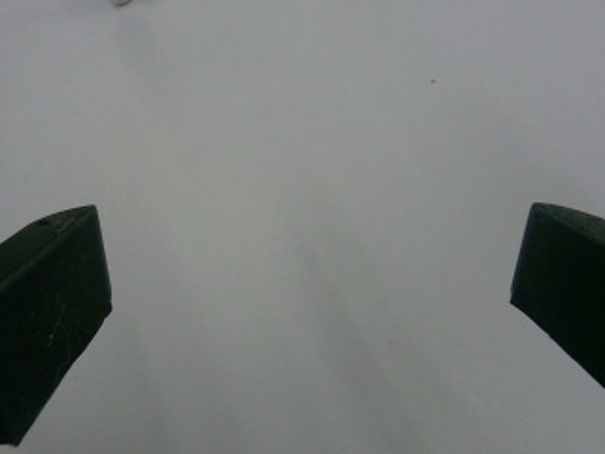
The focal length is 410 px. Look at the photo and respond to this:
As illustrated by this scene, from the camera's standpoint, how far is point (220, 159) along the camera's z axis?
0.723 feet

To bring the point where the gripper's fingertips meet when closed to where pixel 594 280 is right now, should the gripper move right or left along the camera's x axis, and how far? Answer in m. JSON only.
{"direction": "right", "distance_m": 0.049}

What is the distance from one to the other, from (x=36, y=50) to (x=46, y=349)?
25.7cm

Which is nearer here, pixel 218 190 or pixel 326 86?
pixel 218 190

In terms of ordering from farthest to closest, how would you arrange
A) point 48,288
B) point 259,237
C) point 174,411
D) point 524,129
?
1. point 524,129
2. point 259,237
3. point 174,411
4. point 48,288

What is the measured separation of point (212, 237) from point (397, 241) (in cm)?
9.2

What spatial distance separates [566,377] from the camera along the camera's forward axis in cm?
18.4

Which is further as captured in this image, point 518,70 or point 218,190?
point 518,70

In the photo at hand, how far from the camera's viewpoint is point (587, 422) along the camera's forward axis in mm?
177

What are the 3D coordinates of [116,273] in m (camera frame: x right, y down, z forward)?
(-0.092, 0.023, 0.198)

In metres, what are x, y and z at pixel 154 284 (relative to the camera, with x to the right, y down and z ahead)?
(-0.072, 0.028, 0.196)

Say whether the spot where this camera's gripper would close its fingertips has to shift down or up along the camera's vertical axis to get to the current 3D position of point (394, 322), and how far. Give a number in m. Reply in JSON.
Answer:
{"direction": "down", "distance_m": 0.037}

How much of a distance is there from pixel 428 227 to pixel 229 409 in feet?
0.415

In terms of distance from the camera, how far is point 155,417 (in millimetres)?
176

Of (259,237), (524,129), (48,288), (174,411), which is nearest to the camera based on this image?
(48,288)

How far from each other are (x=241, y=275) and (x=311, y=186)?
58mm

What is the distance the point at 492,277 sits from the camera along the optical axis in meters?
0.199

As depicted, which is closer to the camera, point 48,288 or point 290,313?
point 48,288

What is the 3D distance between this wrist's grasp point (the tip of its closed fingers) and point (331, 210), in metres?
0.099

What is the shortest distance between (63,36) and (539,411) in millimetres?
330

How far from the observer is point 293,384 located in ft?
0.595

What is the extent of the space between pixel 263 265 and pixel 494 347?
11.1 cm

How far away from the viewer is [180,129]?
227 mm

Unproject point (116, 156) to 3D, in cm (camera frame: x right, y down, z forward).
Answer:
(-10.3, -3.9, 22.1)

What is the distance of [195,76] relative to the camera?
0.240 m

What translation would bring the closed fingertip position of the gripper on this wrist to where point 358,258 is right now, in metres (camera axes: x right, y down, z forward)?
(0.024, 0.009, 0.089)

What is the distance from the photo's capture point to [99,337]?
18.7 cm
